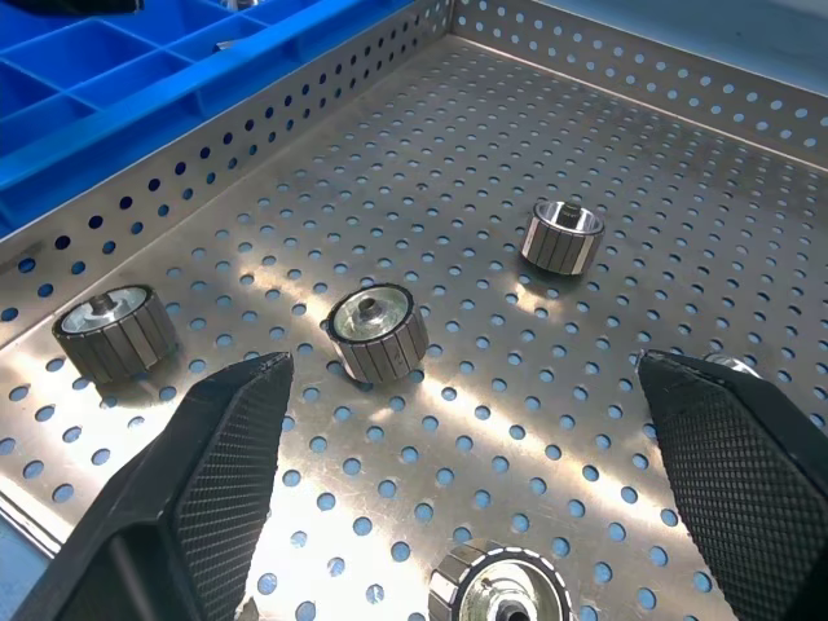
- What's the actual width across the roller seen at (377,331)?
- Probably around 3.7 cm.
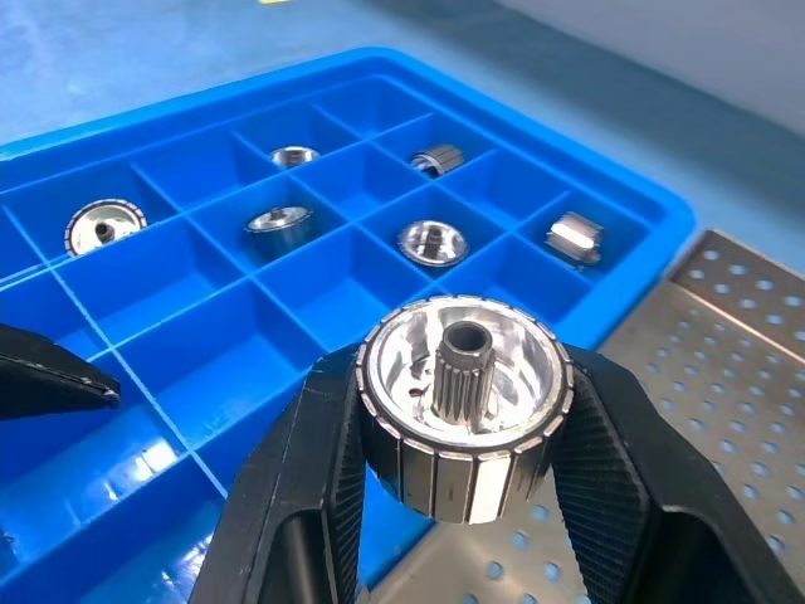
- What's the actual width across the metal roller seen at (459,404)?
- Probably around 3.1 cm.
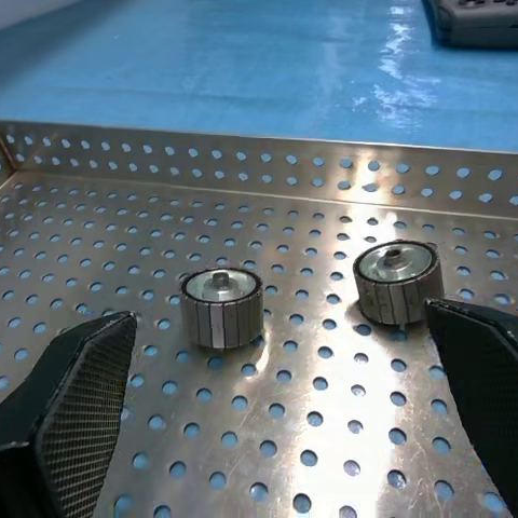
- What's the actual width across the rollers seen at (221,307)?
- Probably around 4.0 cm.
